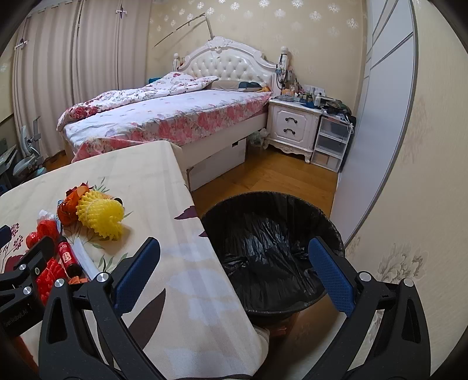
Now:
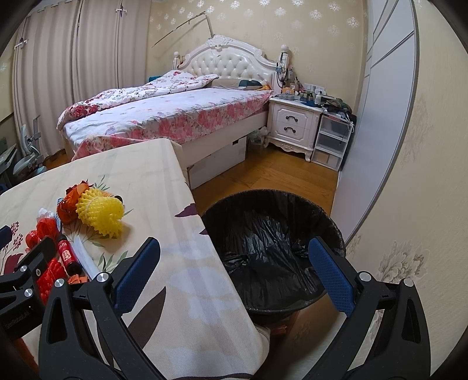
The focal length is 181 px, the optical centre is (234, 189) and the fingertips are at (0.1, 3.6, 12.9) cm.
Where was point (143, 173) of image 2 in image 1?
[142, 175]
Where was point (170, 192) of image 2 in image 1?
[169, 194]
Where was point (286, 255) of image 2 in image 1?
[285, 257]
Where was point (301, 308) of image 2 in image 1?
[300, 309]
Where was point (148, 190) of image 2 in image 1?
[148, 192]
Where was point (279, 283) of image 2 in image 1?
[279, 285]
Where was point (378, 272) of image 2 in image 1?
[377, 273]
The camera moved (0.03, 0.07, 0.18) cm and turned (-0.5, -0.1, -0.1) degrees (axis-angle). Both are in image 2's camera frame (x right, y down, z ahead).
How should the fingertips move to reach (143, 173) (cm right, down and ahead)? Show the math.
In image 1: (142, 175)
Lens distortion: small
With the camera's turn undone = (142, 175) rotated by (0.5, 0.1, 0.1) degrees = (142, 173)
Disparity in x = 142 - 143 = -1 px, too small to triangulate
Estimated depth ~ 31.0 cm
Right of the camera ~ -17.3 cm
Down from the camera ~ -2.9 cm
From the fingertips = (right, down, depth) - fingertips = (-17.3, -2.9, 31.0) - (0.1, 3.6, 12.9) = (-17.4, -6.5, 18.1) cm
Between the fingers? no
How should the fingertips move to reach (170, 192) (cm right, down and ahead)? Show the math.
In image 1: (169, 194)
Lens distortion: small
With the camera's turn undone = (169, 194) rotated by (0.5, 0.1, 0.1) degrees = (169, 192)
Disparity in x = 169 - 170 = -1 px, too small to triangulate
Estimated depth ~ 27.0 cm
Right of the camera ~ -10.1 cm
Down from the camera ~ 0.5 cm
From the fingertips = (right, down, depth) - fingertips = (-10.1, 0.5, 27.0) - (0.1, 3.6, 12.9) = (-10.2, -3.1, 14.1) cm
Between the fingers? no
